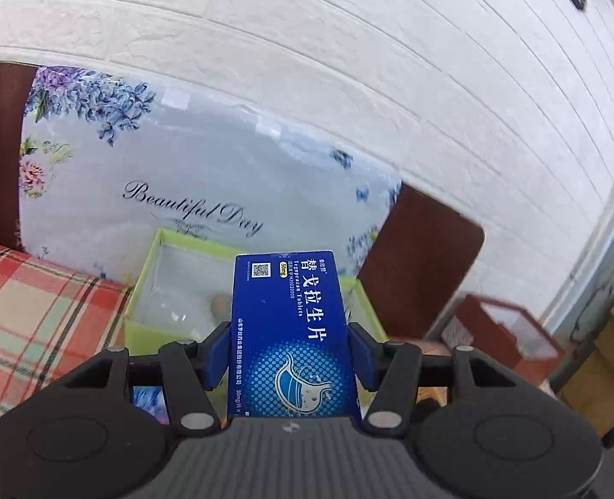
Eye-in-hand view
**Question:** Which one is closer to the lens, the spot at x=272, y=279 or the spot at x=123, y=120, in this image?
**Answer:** The spot at x=272, y=279

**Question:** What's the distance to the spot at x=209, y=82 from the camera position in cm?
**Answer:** ~30.5cm

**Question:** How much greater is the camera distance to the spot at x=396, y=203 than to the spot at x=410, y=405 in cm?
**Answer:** ~34.1cm

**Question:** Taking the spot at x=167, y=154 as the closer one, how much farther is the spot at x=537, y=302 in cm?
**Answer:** ~36.3cm

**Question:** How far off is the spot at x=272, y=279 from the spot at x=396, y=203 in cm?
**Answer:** ~29.3cm

